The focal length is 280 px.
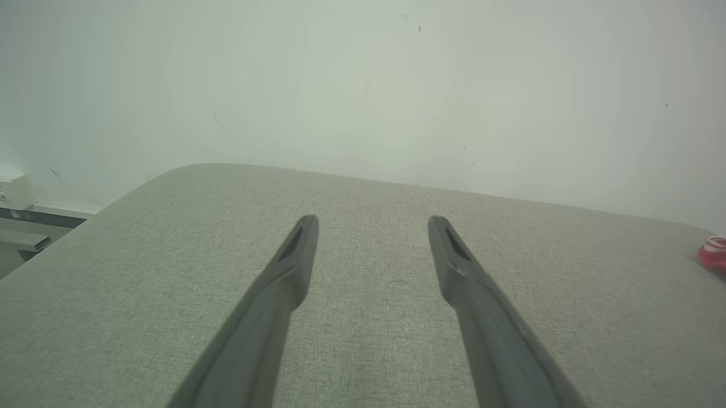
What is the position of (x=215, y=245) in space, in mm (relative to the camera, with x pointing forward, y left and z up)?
(277, 152, -30)

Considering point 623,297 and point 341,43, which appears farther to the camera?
point 341,43

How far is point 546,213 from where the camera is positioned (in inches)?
17.16

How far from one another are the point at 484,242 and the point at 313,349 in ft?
0.760

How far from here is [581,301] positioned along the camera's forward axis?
263 millimetres

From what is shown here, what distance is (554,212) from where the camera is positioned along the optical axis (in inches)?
17.54

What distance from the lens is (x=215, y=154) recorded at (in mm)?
630

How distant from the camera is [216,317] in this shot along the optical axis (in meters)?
0.211

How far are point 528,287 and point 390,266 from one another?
0.140 m

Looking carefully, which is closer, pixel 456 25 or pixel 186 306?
pixel 186 306

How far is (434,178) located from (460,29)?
0.301m

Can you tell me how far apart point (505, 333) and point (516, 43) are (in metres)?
0.630

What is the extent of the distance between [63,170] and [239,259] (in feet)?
2.497

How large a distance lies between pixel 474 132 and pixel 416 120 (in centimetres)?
13.1

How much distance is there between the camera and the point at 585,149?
0.614 meters

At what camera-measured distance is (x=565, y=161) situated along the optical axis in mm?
629

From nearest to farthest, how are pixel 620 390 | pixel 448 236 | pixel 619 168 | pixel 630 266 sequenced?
pixel 448 236 < pixel 620 390 < pixel 630 266 < pixel 619 168

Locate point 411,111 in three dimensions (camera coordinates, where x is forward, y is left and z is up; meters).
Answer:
(0.580, -0.100, 0.221)

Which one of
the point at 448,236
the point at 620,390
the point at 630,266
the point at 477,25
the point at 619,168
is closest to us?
the point at 448,236

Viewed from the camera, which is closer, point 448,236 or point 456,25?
point 448,236

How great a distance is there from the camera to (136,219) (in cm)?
30.8

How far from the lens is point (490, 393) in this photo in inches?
2.40

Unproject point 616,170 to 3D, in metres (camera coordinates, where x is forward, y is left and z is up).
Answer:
(0.637, -0.607, 0.110)
